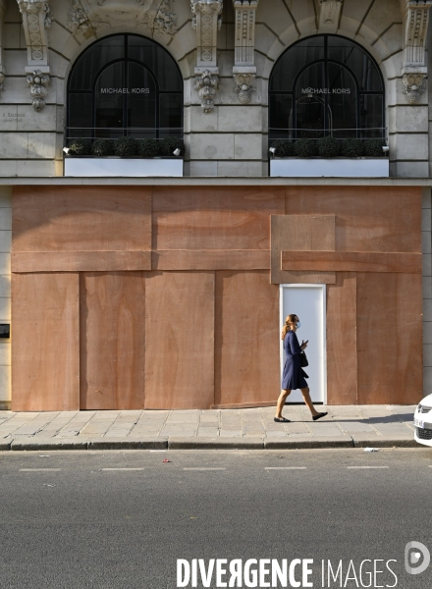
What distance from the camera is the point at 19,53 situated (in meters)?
15.9

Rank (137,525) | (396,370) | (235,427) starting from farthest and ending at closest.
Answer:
(396,370)
(235,427)
(137,525)

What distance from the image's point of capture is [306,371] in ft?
51.3

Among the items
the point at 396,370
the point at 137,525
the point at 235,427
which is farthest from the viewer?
the point at 396,370

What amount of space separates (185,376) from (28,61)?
7275mm

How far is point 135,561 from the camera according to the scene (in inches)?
253

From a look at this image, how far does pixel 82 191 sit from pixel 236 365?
4.74 metres

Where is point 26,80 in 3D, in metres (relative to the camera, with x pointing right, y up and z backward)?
(-3.96, 4.45, -15.80)

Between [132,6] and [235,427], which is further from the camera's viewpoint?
[132,6]

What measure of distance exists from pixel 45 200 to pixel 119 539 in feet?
32.3

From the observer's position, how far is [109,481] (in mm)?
9641

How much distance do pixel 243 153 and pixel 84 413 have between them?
20.5ft

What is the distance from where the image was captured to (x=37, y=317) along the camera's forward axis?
50.7 feet

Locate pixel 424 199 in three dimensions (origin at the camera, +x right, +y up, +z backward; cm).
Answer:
(439, 199, -1595)

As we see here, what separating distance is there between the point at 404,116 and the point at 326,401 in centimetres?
620

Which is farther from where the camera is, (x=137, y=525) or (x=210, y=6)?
(x=210, y=6)

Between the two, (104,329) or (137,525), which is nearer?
(137,525)

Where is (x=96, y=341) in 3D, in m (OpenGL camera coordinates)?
(-2.43, -0.95, -15.46)

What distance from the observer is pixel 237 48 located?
15.8 m

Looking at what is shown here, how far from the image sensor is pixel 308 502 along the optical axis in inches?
331

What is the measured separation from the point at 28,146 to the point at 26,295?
3128mm

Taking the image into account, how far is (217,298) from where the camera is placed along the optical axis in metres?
15.6

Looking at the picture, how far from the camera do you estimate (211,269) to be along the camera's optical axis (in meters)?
15.5
